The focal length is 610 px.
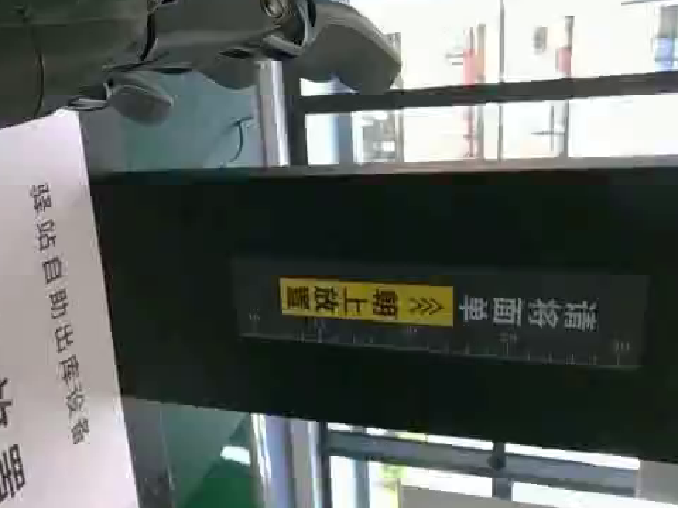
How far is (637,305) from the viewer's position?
256 millimetres

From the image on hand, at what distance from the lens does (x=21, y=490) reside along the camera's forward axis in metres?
0.262

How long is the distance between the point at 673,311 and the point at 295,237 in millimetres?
154

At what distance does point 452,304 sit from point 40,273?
0.618 ft

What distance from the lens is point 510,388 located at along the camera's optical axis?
0.280 m

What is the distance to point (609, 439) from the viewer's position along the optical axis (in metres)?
0.276

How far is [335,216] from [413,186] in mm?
37

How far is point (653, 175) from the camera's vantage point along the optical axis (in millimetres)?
243

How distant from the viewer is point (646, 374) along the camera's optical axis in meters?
0.264

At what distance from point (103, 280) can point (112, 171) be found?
0.200ft

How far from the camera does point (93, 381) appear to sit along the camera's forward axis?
0.313 m

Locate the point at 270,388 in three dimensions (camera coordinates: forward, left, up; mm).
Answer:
(313, 36, -69)

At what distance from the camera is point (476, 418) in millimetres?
288

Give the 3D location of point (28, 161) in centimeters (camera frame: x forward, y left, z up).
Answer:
(25.6, 14.1, 4.2)

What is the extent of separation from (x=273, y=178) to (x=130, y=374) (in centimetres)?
14.6

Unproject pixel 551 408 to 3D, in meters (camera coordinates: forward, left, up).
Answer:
(0.278, -0.090, -0.066)

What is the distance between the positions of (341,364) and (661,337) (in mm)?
132

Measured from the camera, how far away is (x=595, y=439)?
0.278m
